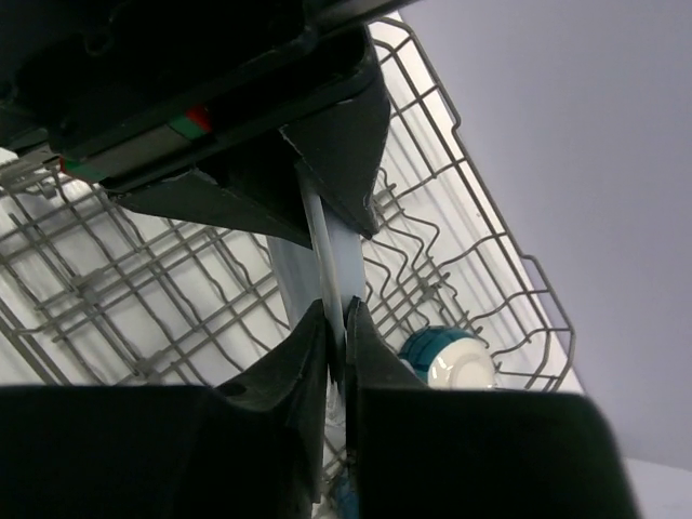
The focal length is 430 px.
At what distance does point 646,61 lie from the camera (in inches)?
15.64

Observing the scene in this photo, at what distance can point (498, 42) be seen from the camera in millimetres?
493

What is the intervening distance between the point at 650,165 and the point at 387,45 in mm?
310

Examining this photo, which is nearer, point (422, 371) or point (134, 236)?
point (134, 236)

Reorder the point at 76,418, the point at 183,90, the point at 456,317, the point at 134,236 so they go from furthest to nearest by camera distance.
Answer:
1. the point at 456,317
2. the point at 134,236
3. the point at 183,90
4. the point at 76,418

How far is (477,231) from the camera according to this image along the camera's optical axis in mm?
578

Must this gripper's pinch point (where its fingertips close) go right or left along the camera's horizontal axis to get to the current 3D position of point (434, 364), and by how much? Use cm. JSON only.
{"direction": "right", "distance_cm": 8.6}

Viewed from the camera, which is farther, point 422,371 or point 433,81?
point 433,81

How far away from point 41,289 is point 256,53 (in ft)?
1.15

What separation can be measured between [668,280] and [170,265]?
0.53 m

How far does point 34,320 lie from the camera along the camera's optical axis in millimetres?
323

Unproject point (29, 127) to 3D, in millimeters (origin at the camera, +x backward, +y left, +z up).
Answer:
(-73, 56, 23)

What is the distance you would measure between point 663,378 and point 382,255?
1.305 ft

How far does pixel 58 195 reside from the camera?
1.116ft

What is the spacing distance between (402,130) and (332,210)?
430 mm

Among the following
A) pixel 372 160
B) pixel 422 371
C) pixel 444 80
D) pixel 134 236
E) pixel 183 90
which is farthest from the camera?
pixel 444 80

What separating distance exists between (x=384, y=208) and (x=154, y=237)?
248 millimetres

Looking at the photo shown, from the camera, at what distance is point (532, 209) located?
1.850 ft

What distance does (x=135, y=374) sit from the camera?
34.6 cm

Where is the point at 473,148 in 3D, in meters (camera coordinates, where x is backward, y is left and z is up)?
(-0.588, -0.165, 0.150)

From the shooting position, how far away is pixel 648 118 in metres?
0.42

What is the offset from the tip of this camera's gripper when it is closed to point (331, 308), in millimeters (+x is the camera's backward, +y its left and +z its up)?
(23, 1, 3)

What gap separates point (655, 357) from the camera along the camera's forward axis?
531 millimetres

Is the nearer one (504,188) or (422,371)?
(422,371)

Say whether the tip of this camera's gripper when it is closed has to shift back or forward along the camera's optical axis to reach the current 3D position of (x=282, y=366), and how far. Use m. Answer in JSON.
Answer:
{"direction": "back", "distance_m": 0.061}

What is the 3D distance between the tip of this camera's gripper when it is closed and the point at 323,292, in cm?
2.1

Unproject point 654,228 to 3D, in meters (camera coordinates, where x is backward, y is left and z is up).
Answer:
(-0.461, -0.329, 0.031)
